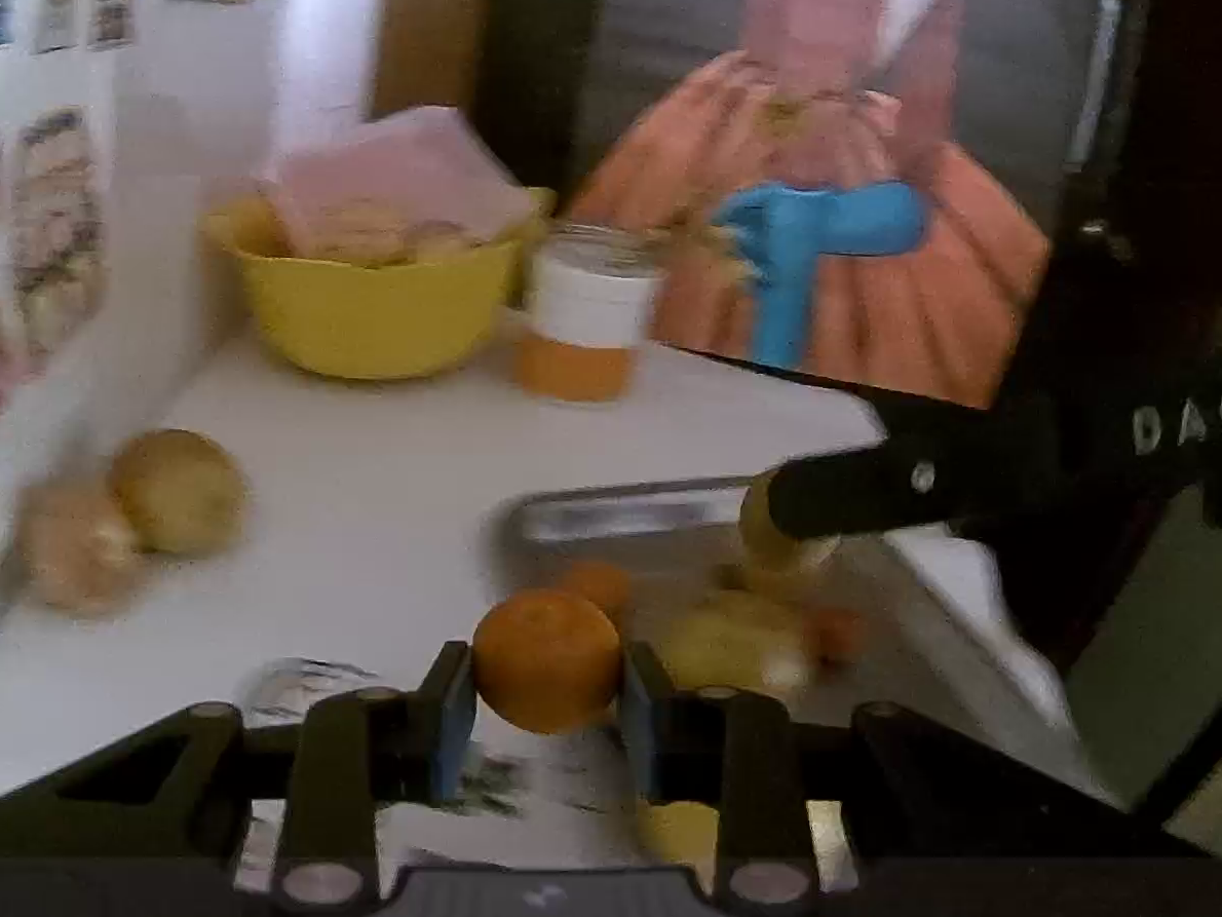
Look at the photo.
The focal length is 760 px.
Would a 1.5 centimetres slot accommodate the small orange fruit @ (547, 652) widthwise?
No

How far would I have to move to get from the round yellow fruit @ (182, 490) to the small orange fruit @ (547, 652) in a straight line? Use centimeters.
21.7

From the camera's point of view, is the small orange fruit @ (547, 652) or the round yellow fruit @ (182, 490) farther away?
round yellow fruit

